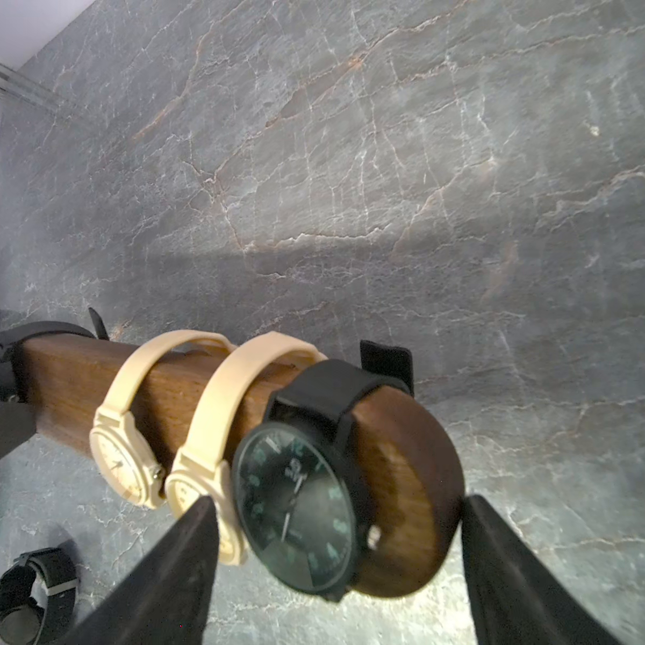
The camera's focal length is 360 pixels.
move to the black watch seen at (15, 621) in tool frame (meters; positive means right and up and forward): -0.261, -0.251, 0.094
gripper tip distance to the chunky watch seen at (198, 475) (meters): 0.042
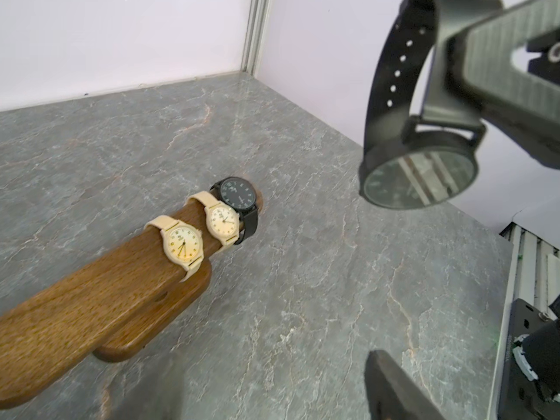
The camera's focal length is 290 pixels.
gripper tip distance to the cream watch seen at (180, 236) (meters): 0.169
